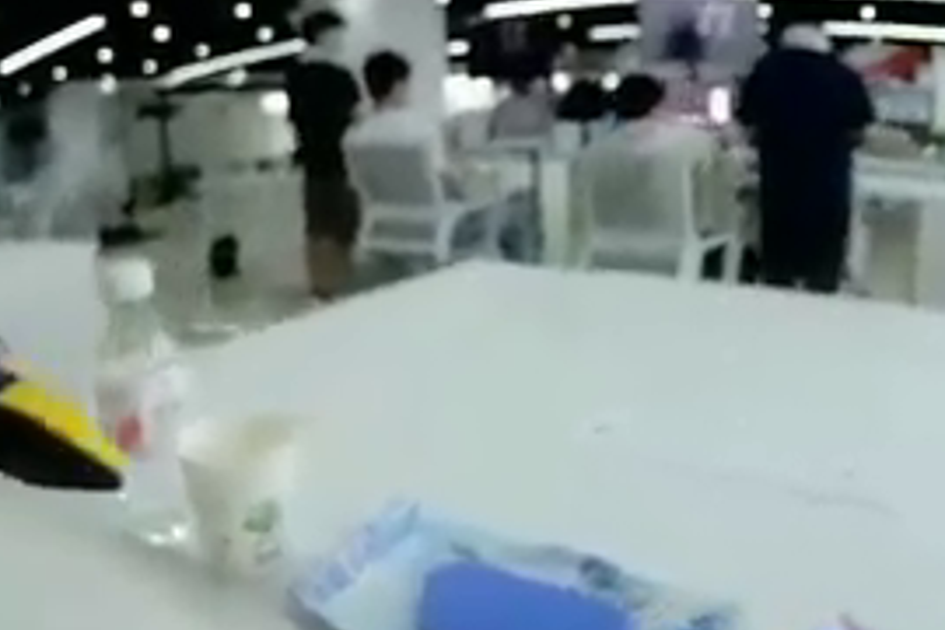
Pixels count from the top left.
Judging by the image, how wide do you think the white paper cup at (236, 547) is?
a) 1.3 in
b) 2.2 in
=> b
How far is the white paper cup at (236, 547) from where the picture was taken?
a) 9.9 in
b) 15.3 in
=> b
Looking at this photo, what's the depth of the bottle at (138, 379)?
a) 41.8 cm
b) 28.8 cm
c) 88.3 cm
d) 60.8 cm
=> a
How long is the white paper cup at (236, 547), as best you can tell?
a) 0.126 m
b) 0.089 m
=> b
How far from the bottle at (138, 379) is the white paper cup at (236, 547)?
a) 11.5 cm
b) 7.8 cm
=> a
